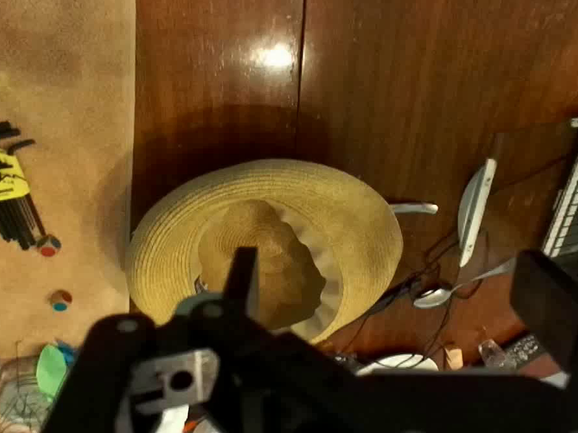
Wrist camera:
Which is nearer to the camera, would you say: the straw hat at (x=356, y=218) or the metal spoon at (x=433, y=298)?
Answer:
The straw hat is the nearer one.
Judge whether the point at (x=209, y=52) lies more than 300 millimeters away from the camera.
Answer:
Yep
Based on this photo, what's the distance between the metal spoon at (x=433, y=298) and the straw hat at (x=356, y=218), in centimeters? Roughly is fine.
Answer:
About 36 centimeters apart.
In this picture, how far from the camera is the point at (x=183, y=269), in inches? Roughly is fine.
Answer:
21 inches from the camera.
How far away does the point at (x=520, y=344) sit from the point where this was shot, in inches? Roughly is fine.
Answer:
Its depth is about 38 inches.
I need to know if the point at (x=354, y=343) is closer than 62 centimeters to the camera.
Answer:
Nope
